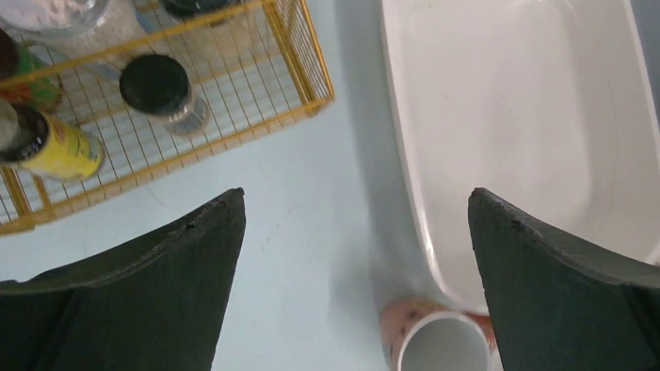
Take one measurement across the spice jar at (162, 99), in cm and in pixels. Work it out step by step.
True size ≈ 3.8 cm
Edges: (150, 118), (184, 68)
Size in the image = sqrt((184 - 150)^2 + (118 - 68)^2) = 60 px
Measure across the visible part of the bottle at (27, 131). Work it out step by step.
True size ≈ 3.6 cm
Edges: (15, 167), (35, 109)
Size in the image = sqrt((35 - 15)^2 + (167 - 109)^2) = 61 px
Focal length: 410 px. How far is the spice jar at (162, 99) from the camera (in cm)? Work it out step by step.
Distance = focal length * true size / size in the image = 410 * 3.8 / 60 = 26.0 cm
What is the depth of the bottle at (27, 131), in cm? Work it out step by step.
Distance = focal length * true size / size in the image = 410 * 3.6 / 61 = 24.2 cm
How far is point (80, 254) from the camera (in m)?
0.364
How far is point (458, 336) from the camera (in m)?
0.366
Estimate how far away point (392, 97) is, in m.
0.369
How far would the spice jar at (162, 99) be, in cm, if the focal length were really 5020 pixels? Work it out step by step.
Distance = focal length * true size / size in the image = 5020 * 3.8 / 60 = 317.9 cm
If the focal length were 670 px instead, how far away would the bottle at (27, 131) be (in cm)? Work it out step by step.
Distance = focal length * true size / size in the image = 670 * 3.6 / 61 = 39.5 cm
